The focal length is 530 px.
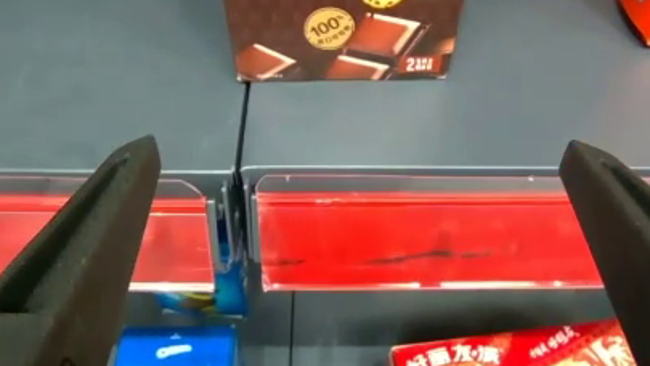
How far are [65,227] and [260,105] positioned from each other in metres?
0.14

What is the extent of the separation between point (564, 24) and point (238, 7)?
0.16 meters

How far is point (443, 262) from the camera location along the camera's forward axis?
21.1cm

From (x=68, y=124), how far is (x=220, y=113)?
0.06 m

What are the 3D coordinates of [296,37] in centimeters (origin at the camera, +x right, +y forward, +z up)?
(-1.2, 21.2, 5.9)

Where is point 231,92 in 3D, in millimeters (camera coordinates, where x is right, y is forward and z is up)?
(-40, 226, 39)

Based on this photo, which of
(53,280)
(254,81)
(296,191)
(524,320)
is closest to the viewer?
(53,280)

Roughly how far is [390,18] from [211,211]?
10.3 centimetres

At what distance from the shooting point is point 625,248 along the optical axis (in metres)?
0.10

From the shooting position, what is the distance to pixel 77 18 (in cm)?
25.6

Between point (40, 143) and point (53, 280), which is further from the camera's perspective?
point (40, 143)

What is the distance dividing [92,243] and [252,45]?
0.14 m

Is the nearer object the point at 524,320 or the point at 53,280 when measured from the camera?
the point at 53,280

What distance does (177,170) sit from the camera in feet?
0.66

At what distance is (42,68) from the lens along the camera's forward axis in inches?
9.25

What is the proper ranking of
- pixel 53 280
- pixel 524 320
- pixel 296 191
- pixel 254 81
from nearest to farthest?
pixel 53 280 < pixel 296 191 < pixel 254 81 < pixel 524 320

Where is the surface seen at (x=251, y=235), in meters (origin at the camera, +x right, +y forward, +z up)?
(-0.028, 0.202, -0.020)

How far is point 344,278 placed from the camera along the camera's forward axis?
210 mm

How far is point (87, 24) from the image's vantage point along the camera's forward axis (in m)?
0.25

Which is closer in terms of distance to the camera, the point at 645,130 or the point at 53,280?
the point at 53,280

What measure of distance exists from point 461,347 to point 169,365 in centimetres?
24.6

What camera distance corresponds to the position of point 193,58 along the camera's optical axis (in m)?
0.24

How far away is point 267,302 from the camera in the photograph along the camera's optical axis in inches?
22.54
